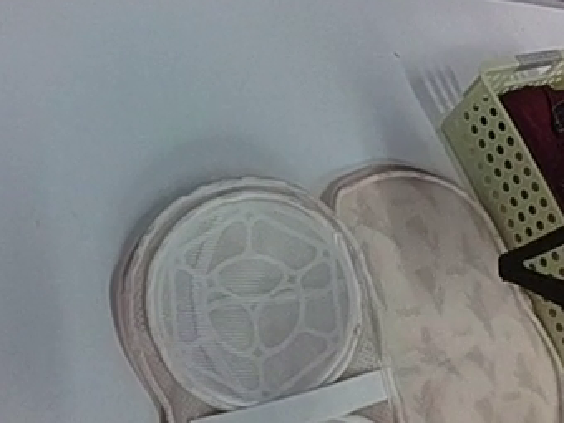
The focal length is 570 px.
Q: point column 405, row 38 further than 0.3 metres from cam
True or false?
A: true
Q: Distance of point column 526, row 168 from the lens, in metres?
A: 0.447 metres
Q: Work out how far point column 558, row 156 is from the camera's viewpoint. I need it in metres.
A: 0.466 metres
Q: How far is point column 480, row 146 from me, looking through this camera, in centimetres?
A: 49.0 centimetres
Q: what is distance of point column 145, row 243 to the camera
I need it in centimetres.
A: 36.6 centimetres
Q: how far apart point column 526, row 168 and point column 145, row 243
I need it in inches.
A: 12.3 inches
